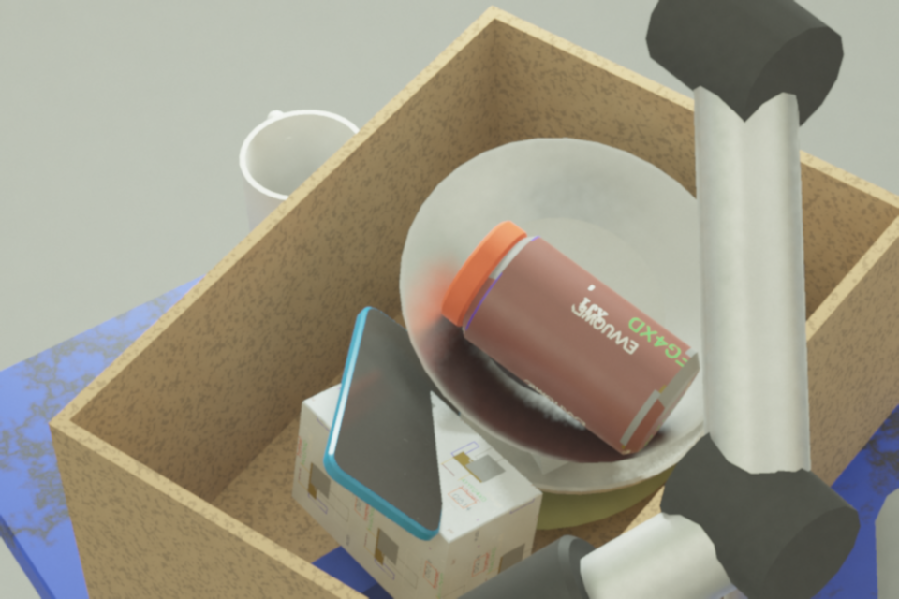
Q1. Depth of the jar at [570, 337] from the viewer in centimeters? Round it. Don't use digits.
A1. One hundred fifty-one centimetres.

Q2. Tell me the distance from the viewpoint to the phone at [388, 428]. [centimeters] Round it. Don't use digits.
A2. One hundred fifty-one centimetres.

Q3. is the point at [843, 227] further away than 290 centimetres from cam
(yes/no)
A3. No.

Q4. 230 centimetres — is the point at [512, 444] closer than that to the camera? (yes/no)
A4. Yes.

